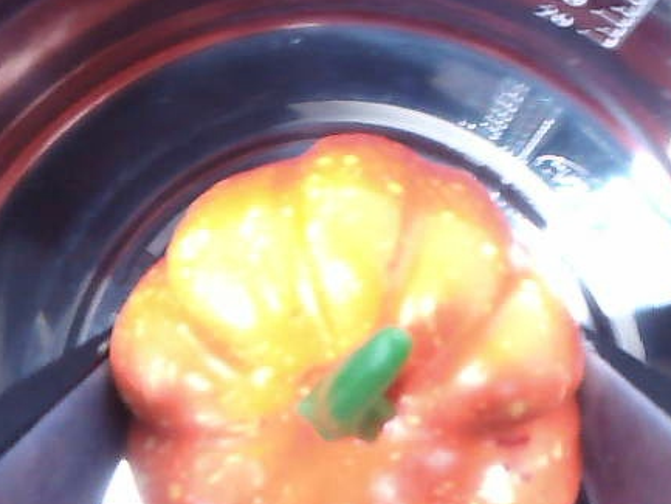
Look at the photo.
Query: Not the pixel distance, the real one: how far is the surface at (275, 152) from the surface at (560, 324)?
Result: 3.8 inches
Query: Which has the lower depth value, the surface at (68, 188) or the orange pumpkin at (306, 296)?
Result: the orange pumpkin at (306, 296)
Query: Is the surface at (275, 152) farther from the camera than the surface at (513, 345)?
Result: yes
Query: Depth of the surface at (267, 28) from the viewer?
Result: 6.3 inches
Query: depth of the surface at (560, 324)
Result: 4.1 inches
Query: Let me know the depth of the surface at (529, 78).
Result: 6.3 inches
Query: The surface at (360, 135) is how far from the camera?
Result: 4.6 inches
